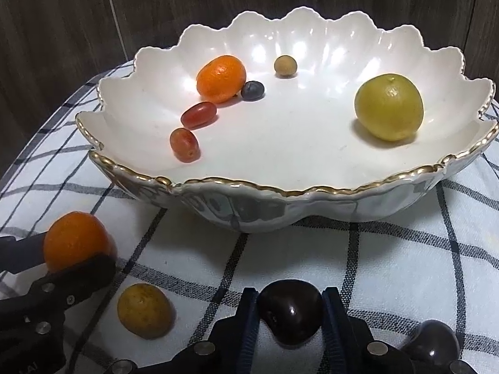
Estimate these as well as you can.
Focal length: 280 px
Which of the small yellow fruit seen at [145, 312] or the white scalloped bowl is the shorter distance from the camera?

small yellow fruit

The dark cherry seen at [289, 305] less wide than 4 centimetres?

yes

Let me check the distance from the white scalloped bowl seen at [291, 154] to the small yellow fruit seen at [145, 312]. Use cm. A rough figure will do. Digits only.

13

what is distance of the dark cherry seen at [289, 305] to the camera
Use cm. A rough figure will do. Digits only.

11

